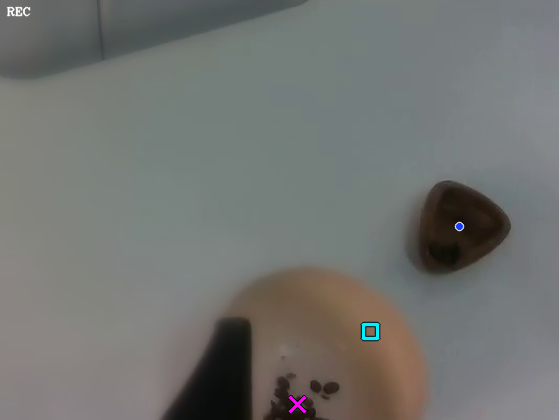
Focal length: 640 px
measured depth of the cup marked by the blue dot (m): 0.59
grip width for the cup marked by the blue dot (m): 0.07
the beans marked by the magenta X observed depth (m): 0.47
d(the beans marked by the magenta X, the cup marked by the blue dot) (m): 0.23
